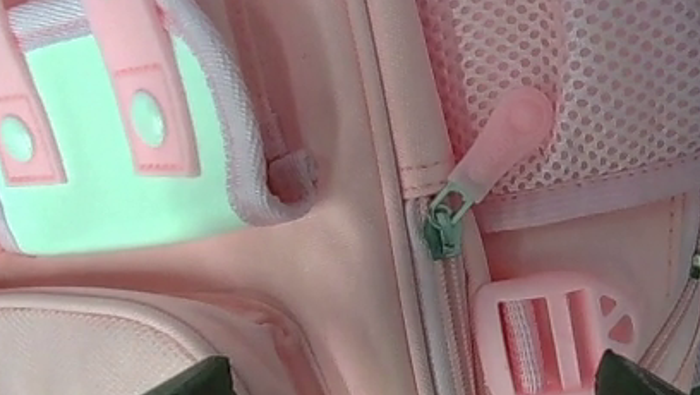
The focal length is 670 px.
Q1. Which way is the pink buckle seen at [544, 340] from the fingertips, left or right, and how far? Answer in a sentence.
A1. The horizontal offset in the image from the tool tip to the pink buckle seen at [544, 340] is 3.1 cm right.

